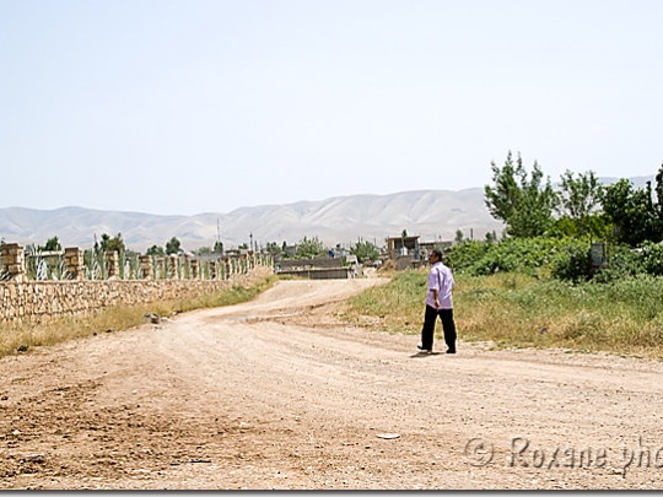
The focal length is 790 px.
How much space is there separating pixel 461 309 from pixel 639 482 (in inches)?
544

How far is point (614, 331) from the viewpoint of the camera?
43.7 feet

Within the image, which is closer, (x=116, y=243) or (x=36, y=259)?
(x=36, y=259)

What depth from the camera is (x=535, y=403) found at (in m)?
8.49

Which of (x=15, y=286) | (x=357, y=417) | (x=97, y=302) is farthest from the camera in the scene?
(x=97, y=302)

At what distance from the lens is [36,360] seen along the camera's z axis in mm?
14404

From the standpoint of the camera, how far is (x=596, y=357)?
12070 millimetres

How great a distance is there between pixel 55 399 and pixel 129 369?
2.66 metres

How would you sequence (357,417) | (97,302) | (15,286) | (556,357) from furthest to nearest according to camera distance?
(97,302) → (15,286) → (556,357) → (357,417)

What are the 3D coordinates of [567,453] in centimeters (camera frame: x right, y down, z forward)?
(186, 161, 621)

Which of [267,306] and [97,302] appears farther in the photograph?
[267,306]

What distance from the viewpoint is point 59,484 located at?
5.98 m

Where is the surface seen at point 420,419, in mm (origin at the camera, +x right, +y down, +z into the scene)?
(881, 1689, 7832)

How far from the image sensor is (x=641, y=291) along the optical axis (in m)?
17.3

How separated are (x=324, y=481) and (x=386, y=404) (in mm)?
3126

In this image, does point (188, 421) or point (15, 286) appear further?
point (15, 286)

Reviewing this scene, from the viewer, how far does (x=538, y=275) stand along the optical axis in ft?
99.6

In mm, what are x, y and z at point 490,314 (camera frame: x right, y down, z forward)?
(3422, 1428, 17016)

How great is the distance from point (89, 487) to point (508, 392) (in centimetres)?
519

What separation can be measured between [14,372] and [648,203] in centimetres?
3198

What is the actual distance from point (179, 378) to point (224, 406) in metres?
2.64

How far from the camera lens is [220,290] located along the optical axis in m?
38.8

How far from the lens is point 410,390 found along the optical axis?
9628mm
